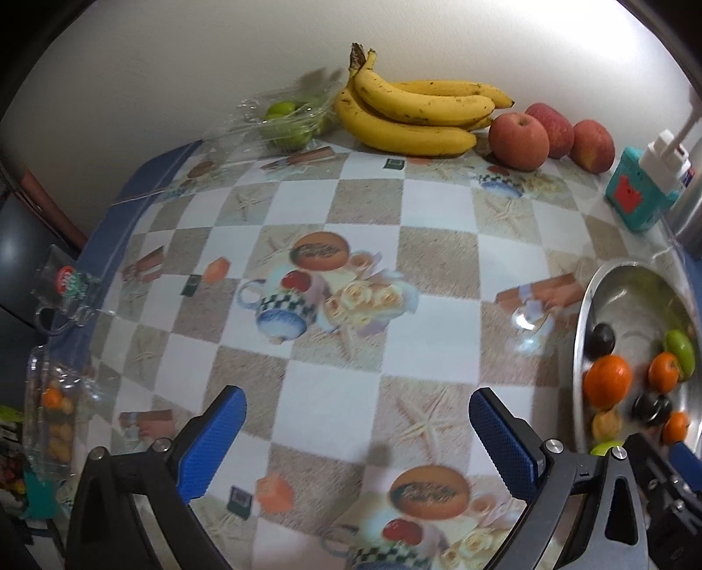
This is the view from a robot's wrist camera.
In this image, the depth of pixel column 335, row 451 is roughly 16.0 cm.
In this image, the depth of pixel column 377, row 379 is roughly 17.7 cm.
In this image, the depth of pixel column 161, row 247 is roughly 27.1 cm.
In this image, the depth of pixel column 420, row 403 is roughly 16.7 cm.
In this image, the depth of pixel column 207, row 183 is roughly 30.8 cm.
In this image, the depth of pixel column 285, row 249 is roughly 23.5 cm.
